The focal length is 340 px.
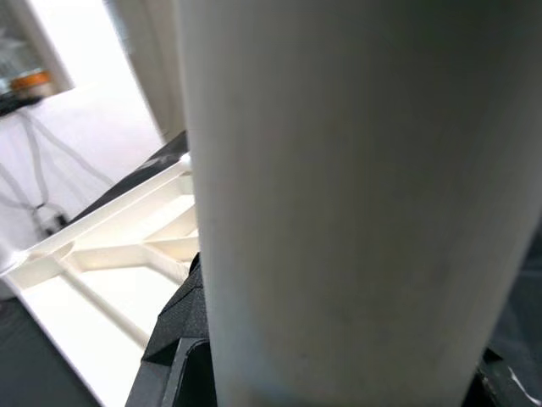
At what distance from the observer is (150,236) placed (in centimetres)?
35.4

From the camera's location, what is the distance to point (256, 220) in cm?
4.9

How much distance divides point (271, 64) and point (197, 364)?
0.052 meters

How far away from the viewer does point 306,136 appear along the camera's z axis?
0.043 m

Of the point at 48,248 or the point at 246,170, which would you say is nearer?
the point at 246,170

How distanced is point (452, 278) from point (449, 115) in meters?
0.023

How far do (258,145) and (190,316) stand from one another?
0.041 meters

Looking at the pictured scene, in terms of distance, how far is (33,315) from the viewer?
0.314 metres

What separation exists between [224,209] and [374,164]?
2.3cm

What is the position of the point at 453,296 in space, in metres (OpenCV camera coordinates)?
(0.026, 0.014, 0.050)

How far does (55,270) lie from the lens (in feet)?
1.165

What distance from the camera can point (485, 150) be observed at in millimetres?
41

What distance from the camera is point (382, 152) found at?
0.136 ft

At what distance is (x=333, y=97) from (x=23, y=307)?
394 mm

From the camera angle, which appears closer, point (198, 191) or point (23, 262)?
point (198, 191)

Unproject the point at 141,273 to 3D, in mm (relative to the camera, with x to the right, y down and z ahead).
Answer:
(-124, 68, 328)

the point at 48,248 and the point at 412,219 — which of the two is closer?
the point at 412,219

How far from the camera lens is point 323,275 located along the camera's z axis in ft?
0.159

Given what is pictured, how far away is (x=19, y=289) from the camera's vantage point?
338 millimetres

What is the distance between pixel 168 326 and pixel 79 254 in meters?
0.344

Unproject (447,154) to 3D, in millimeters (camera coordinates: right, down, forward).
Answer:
(21, -6, 41)
